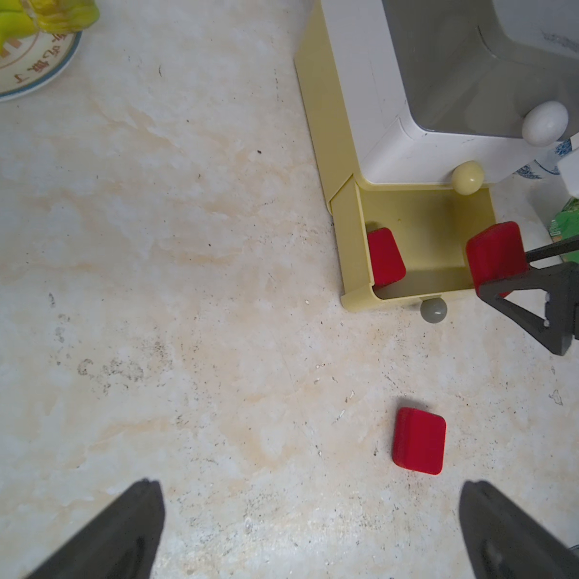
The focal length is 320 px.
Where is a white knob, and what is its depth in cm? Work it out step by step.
Location: (546, 119)
Opposite edges: (532, 110), (559, 137)
Apparent span = sqrt((559 - 532)^2 + (137 - 110)^2) = 38 px
Actual span ≈ 2.9 cm
Distance = focal length * actual span / apparent span = 320 * 2.9 / 38 = 24.4 cm
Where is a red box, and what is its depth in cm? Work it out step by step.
Location: (420, 427)
Opposite edges: (394, 438), (444, 443)
Apparent span = sqrt((444 - 394)^2 + (443 - 438)^2) = 50 px
Actual span ≈ 5.4 cm
Distance = focal length * actual span / apparent span = 320 * 5.4 / 50 = 34.6 cm
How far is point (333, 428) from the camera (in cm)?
32.6
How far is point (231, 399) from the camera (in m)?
0.29
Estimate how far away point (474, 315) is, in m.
0.43
